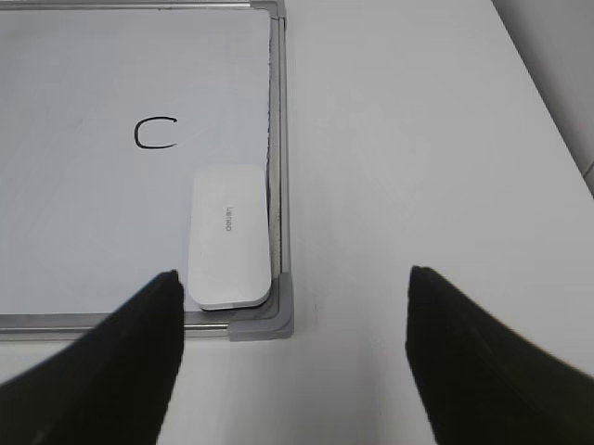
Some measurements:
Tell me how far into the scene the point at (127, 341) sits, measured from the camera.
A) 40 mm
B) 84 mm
B
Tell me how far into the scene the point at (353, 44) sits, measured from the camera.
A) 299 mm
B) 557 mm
B
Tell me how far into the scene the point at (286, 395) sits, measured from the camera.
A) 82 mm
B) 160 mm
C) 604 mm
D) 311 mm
D
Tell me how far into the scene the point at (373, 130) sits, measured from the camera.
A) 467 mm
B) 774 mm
A
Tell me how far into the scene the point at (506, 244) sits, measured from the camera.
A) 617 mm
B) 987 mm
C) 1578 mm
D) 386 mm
D
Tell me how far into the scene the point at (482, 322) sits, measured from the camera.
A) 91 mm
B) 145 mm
A
